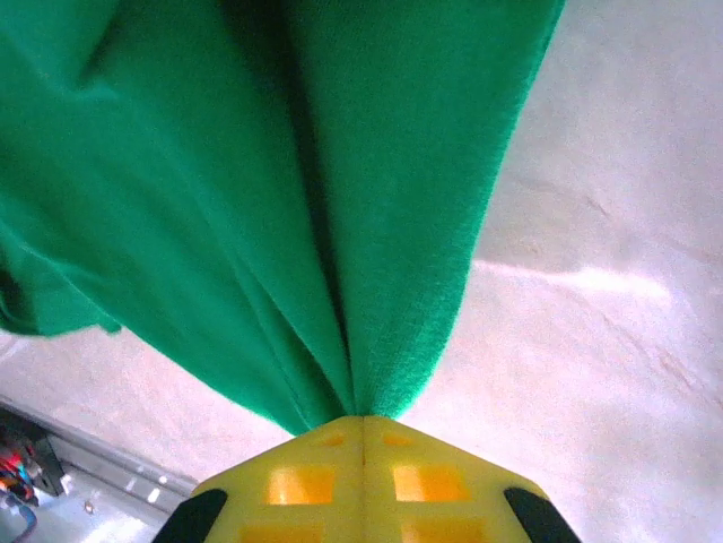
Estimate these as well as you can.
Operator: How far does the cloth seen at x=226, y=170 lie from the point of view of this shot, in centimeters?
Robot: About 12.1 cm from the camera.
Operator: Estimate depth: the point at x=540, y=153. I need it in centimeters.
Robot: Depth: 10.2 cm.
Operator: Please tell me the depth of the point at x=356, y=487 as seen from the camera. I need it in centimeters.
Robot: Maybe 6.4 cm.
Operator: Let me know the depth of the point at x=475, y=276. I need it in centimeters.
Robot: Around 12.2 cm.
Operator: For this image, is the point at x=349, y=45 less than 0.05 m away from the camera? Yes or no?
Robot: no
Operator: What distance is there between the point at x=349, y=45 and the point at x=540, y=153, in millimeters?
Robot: approx 50 mm
